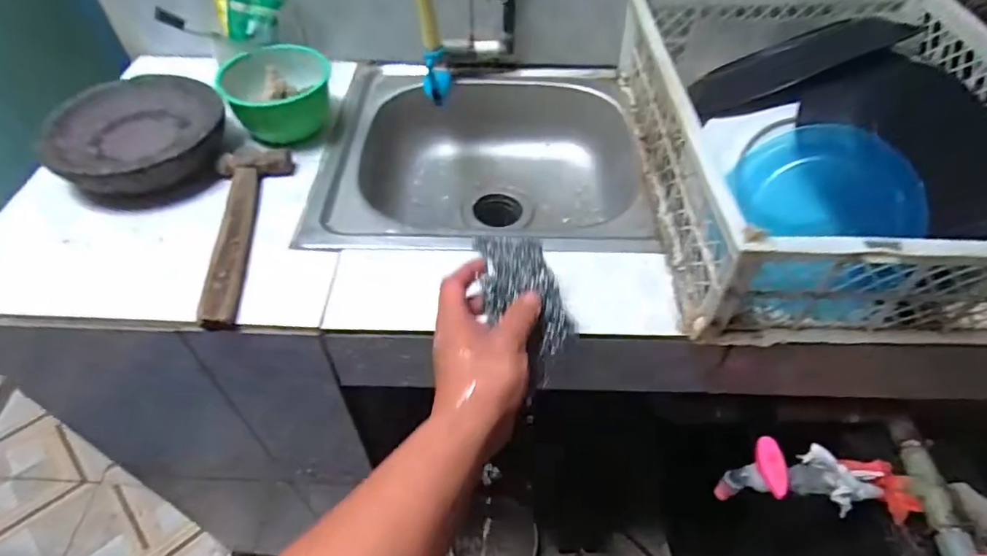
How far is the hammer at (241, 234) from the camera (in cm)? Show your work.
Edge pixels: (251, 146), (227, 329)
Physical span across the view ≈ 20.1 cm
Span in pixels = sqrt((251 - 227)^2 + (329 - 146)^2) = 185 px
Focal length ≈ 540 px
Distance from the camera = focal length * physical span / span in pixels = 540 * 20.1 / 185 = 58.7 cm
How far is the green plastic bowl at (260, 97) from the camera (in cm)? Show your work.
Edge pixels: (215, 88), (328, 88)
Physical span across the view ≈ 14.8 cm
Span in pixels = 328 - 215 = 113 px
Distance from the camera = focal length * physical span / span in pixels = 540 * 14.8 / 113 = 70.7 cm
